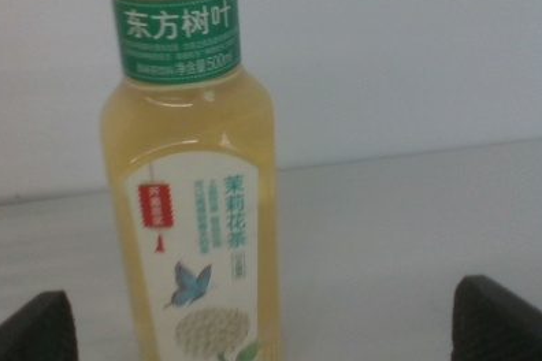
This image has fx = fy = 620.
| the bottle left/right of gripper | left |
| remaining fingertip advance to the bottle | 8.8 centimetres |
